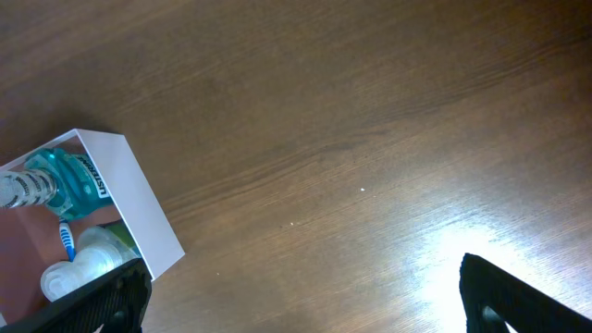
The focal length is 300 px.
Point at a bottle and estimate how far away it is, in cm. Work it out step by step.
Pixel: (58, 183)
Edge pixels: (51, 210), (63, 150)
Size in pixels = sqrt((63 - 51)^2 + (210 - 150)^2) = 61 px
Real size: about 6.1 cm
Depth = focal length * real size / size in pixels = 300 * 6.1 / 61 = 30.0 cm
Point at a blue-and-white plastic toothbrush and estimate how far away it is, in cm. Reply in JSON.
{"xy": [67, 237], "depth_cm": 34.5}
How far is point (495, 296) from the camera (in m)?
0.076
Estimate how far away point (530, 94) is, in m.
0.408
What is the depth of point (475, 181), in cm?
41.3
